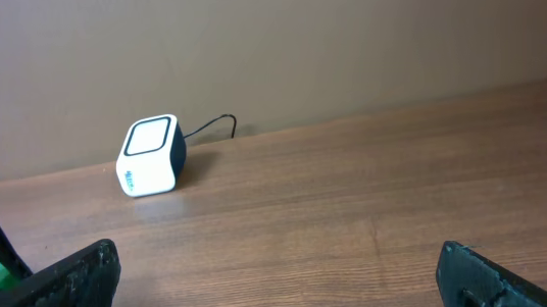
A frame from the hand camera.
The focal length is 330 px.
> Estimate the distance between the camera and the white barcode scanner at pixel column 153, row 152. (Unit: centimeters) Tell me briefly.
Approximately 50.8 cm.
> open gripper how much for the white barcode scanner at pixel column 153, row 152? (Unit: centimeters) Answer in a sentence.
I'd say 10.8 cm.
